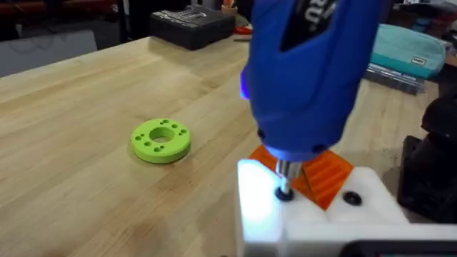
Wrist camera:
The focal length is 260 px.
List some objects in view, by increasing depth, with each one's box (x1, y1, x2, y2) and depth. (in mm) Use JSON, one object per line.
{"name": "blue electric screwdriver", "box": [241, 0, 383, 201], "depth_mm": 86}
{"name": "black screw", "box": [311, 144, 326, 154], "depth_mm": 104}
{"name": "black plastic device", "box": [397, 90, 457, 223], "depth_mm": 384}
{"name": "green round disc", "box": [131, 119, 191, 163], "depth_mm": 414}
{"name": "teal pencil case", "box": [371, 24, 446, 79], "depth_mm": 692}

